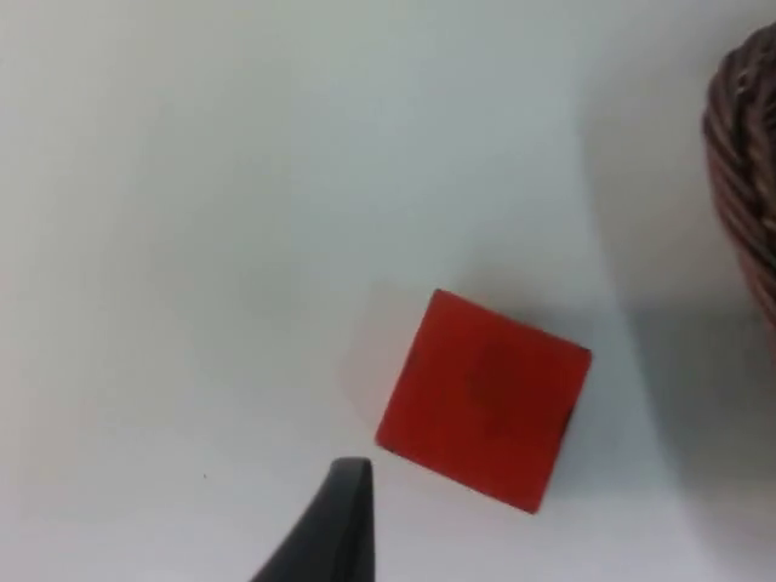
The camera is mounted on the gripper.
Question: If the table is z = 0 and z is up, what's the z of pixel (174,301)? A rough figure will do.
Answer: 0 inches

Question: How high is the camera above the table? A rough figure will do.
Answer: 10 inches

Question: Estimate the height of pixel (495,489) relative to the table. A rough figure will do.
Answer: 2 inches

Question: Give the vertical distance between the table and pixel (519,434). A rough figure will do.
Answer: 2 inches

